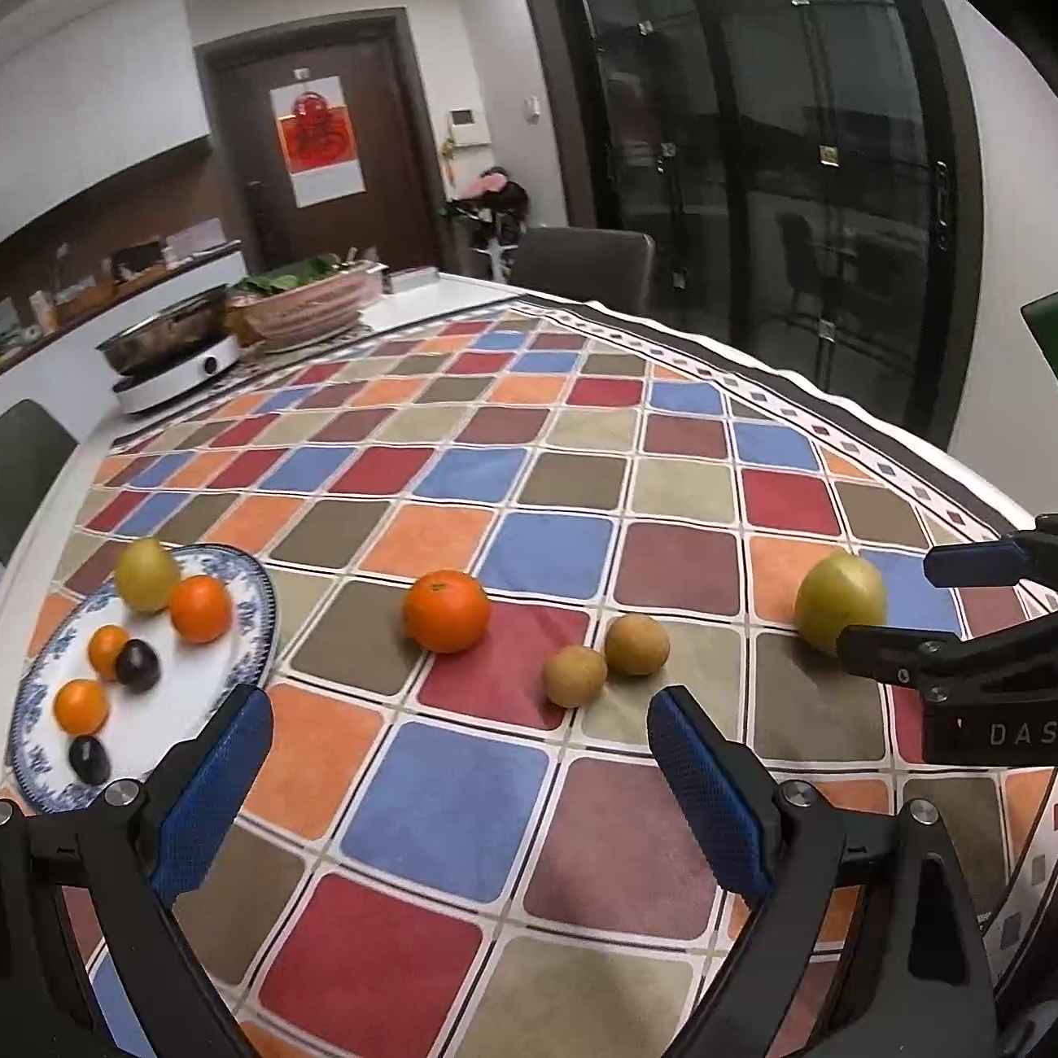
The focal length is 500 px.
The camera is staying still. Which way should the blue-patterned plate at [142, 725] move so it's centred from side to side in the photo? -> right
Horizontally in the photo, is the path from the large orange at [445, 608] to the blue-patterned plate at [142, 725] to the right or to the left? -> left
width of the large orange at [445, 608] more than 0.09 m? Answer yes or no. -> no
